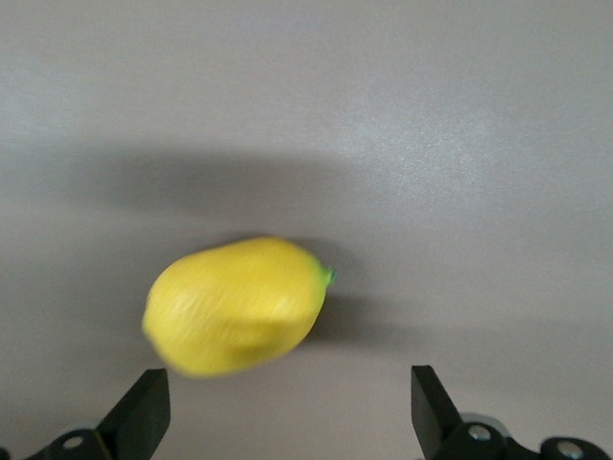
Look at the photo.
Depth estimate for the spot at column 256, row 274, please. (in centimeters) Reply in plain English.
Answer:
The depth of the spot at column 256, row 274 is 19.1 cm.
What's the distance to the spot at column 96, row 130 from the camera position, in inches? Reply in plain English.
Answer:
The z-distance from the camera to the spot at column 96, row 130 is 8.7 in.
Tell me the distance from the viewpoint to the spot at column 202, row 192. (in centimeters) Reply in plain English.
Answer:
The range from the camera to the spot at column 202, row 192 is 22.5 cm.
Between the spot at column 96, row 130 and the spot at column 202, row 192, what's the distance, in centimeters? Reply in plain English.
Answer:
Going straight from the spot at column 96, row 130 to the spot at column 202, row 192 covers 6.6 cm.
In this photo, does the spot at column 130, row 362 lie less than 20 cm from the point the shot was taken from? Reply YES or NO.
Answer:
NO.
